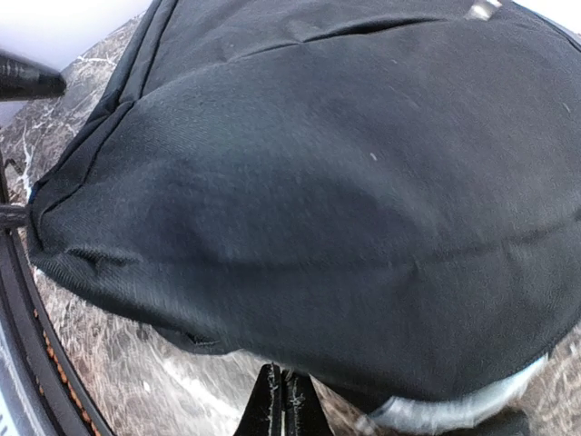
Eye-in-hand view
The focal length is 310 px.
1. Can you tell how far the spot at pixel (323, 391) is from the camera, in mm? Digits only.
143
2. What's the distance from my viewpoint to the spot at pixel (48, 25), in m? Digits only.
0.363
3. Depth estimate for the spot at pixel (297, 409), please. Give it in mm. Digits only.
67
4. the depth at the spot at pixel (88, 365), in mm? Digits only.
164
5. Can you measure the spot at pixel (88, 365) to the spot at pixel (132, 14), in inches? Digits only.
23.9
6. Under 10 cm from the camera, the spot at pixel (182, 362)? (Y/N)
N
